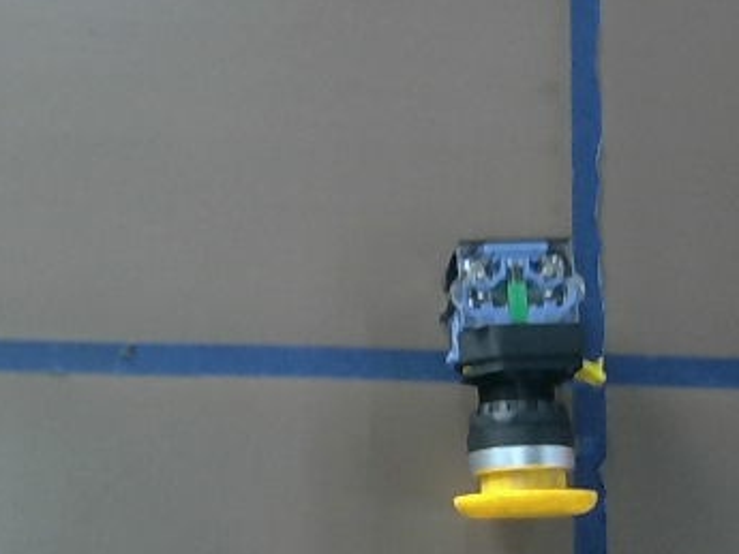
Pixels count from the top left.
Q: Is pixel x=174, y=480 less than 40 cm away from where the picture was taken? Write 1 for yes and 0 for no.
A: 1
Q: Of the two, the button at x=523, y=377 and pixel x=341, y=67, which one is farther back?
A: Farther: pixel x=341, y=67
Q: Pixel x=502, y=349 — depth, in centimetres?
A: It's roughly 27.4 cm from the lens.
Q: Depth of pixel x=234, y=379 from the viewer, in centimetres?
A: 29.5 cm.
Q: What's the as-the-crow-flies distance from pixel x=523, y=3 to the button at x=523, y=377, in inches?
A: My estimate is 5.1 in.
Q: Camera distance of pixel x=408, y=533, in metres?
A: 0.289 m from the camera.
